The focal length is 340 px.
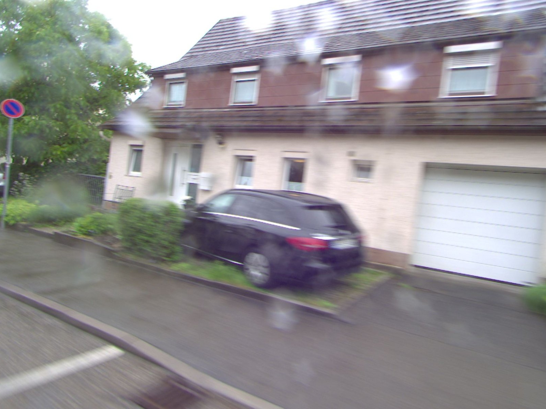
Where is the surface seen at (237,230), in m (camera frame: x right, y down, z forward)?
(-0.57, 0.41, 5.46)

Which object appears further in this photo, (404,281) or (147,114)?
(147,114)

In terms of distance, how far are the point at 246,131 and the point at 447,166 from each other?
4.96 m

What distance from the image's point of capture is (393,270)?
22.4 feet

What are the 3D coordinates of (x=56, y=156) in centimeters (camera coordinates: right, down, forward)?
(-830, -176, 1335)

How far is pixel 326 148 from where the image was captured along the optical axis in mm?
8053

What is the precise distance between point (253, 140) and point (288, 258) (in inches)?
205

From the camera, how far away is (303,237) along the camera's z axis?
15.7 ft

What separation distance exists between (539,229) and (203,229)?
6.39m

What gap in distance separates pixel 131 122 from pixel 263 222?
8514 mm

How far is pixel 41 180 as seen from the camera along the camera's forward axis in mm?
13974

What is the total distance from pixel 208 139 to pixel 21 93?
9.03m

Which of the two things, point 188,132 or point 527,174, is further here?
point 188,132

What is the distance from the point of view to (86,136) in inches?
534

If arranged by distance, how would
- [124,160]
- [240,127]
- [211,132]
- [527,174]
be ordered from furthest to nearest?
1. [124,160]
2. [211,132]
3. [240,127]
4. [527,174]

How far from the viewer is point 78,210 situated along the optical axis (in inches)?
363

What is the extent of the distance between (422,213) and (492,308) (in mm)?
2643

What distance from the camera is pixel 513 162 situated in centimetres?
609

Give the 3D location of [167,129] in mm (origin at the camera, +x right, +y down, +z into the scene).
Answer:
(-3164, -2163, 10363)

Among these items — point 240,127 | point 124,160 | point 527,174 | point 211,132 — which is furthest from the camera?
point 124,160

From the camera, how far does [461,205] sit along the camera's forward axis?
271 inches

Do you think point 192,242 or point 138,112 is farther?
point 138,112

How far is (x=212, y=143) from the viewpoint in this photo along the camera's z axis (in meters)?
9.97
